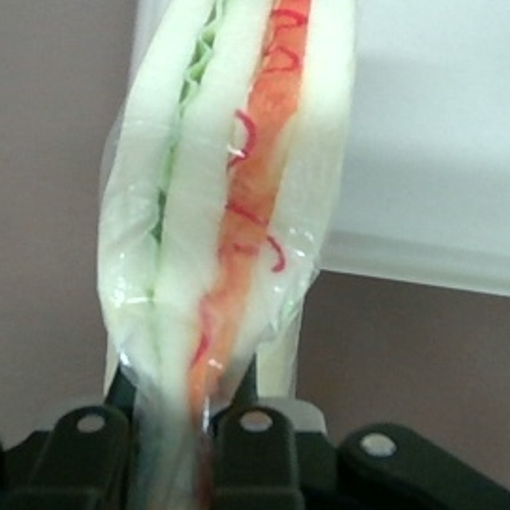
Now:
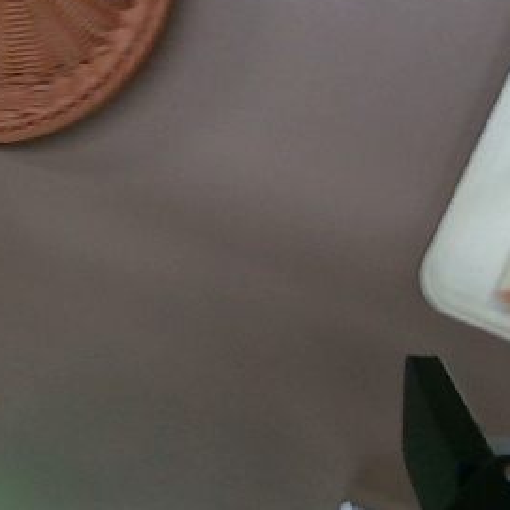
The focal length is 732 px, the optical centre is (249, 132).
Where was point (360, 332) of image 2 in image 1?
[77, 304]
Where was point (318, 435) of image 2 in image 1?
hidden
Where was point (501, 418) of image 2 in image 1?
[310, 373]
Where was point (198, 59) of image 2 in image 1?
out of view
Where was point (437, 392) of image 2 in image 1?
on the gripper
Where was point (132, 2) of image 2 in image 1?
out of view
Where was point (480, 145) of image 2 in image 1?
out of view
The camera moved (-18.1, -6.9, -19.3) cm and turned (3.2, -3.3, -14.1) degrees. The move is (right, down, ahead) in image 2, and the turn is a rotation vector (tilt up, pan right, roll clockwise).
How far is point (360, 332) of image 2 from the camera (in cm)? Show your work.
Same point in image 1: (77, 304)
Lens distortion: small
With the camera's turn undone = (77, 304) rotated by (-3.2, 3.3, 14.1) degrees = (77, 302)
Disparity in x = 77 - 360 = -283 px
Pixels from centre = 77 - 249 = -172 px
Depth = (focal length * move right - pixels from centre * move ahead) / disparity = (732 * (-18.1) - (-172) * (-19.3)) / (-283) = (-13249.2 - 3319.6) / (-283) = -16568.8 / (-283) = 58.5 cm
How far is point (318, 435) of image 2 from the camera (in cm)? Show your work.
Same point in image 1: hidden, so can't triangulate
Estimated depth ≈ 60.0 cm
